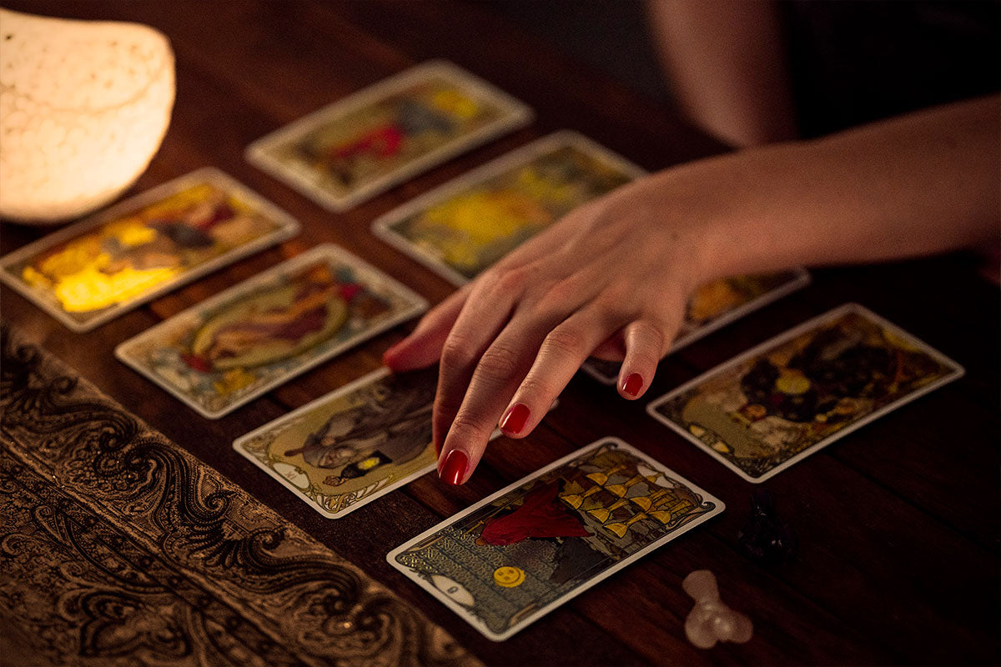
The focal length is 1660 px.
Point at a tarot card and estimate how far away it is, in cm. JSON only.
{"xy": [551, 534], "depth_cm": 67.9}
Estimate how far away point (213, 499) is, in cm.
69.7
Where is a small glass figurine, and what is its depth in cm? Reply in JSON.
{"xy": [711, 614], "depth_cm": 63.9}
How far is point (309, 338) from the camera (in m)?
0.789
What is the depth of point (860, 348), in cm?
77.7
